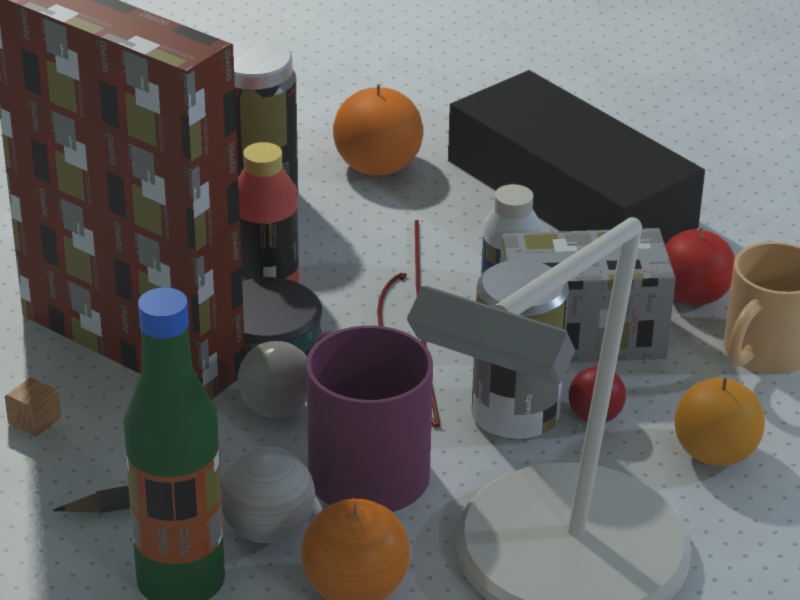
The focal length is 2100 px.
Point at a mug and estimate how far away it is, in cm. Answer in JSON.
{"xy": [765, 309], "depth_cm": 158.8}
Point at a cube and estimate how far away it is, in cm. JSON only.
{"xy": [33, 406], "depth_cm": 153.3}
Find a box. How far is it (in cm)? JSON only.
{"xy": [572, 159], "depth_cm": 175.7}
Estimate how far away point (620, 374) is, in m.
1.618
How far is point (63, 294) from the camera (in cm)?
162.0
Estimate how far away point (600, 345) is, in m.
1.621
